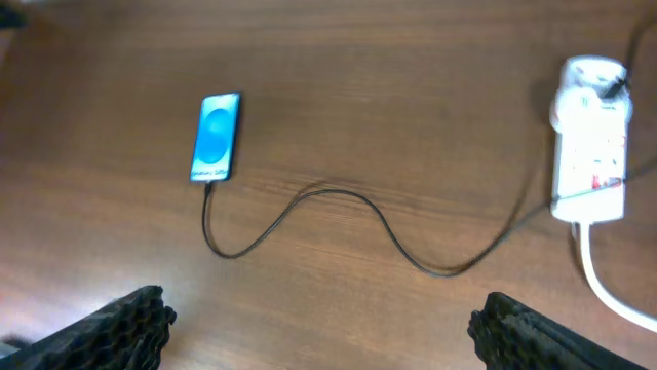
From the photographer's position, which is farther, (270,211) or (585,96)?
(270,211)

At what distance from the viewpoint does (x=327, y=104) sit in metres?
0.538

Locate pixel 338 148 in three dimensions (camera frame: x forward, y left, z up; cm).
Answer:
(51.1, -2.0, 5.4)

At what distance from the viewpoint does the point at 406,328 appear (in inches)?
16.42

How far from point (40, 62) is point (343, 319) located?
90.7cm

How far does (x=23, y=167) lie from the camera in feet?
2.273

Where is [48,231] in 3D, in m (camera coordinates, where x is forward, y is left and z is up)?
(0.622, 0.522, -0.090)

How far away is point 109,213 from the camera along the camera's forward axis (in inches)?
23.46

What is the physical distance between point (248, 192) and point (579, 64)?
490mm

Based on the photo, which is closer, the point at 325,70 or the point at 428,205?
the point at 428,205

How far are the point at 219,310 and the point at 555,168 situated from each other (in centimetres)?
49.8

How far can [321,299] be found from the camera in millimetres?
455

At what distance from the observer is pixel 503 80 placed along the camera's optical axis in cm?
47.2

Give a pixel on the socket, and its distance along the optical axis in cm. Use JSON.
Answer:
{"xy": [588, 144], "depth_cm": 39.4}

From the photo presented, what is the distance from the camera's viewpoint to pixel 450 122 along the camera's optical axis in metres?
0.475

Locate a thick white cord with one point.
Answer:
[592,275]

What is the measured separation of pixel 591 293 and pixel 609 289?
0.018 meters

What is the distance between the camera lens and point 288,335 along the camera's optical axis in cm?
45.2

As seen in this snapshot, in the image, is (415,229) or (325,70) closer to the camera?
(415,229)
